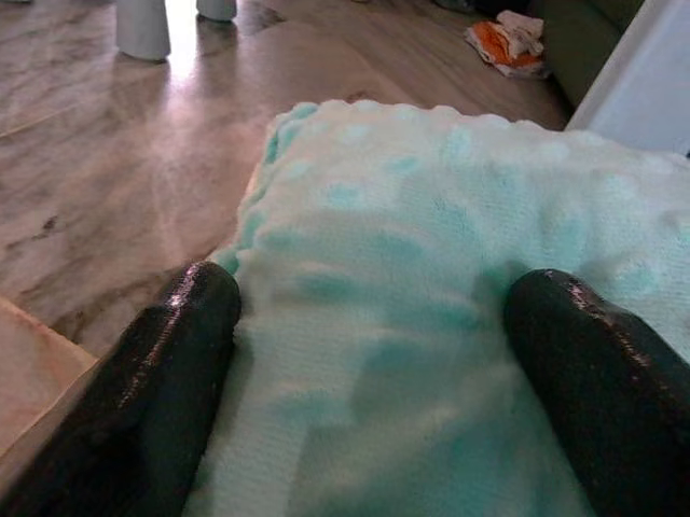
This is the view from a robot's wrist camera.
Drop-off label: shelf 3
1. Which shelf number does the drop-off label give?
The label gives shelf 3.
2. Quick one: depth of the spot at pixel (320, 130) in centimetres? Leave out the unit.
14.3
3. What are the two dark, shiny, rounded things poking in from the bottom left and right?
The gripper's fingers
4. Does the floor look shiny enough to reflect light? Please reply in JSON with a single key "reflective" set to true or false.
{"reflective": true}
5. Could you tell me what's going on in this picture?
Two dark gripper fingers are at a soft, bumpy light-teal piece of fabric above a shiny brownish floor, with a crumpled orange and white cloth in the background.
